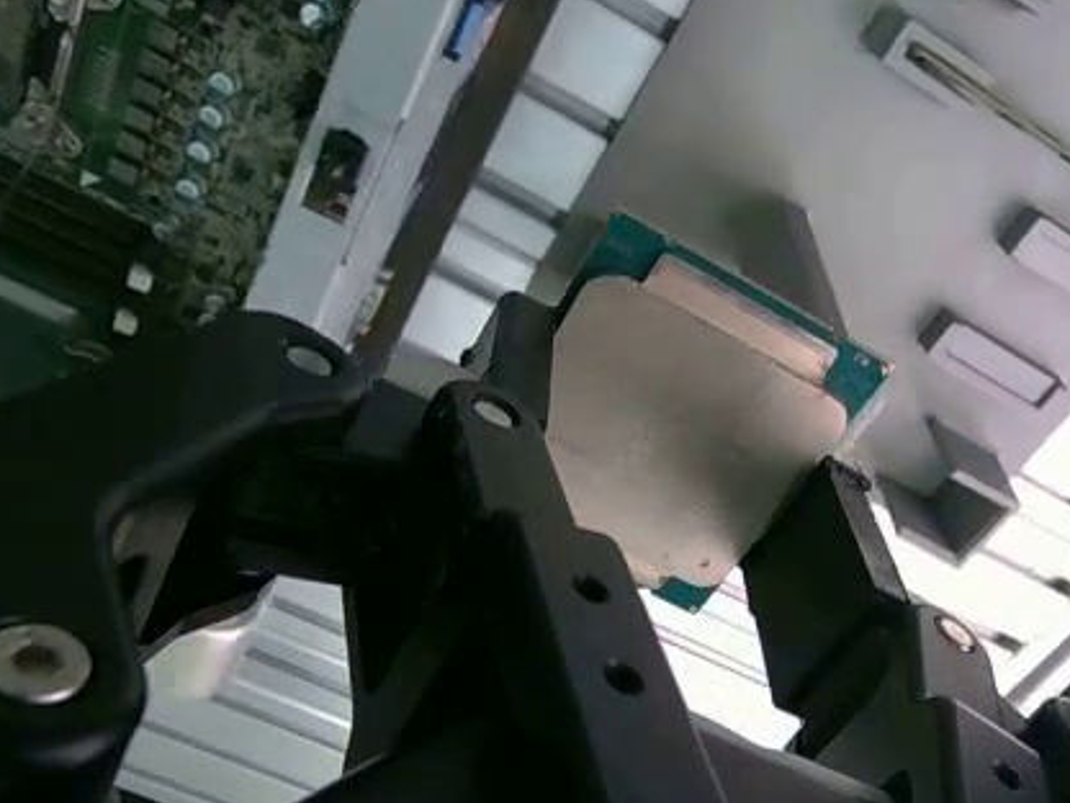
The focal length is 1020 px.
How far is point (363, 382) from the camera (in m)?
0.107
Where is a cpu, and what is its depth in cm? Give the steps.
Pixel: (698, 415)
Opposite edges: (553, 339), (791, 487)
Size in the image = √((791 − 553)² + (487 − 339)²) = 280 px
Actual size ≈ 4.1 cm
Depth = focal length × actual size ÷ size in the image = 1020 × 4.1 ÷ 280 = 14.9 cm
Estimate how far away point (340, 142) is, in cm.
21.1
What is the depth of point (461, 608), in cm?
9.1
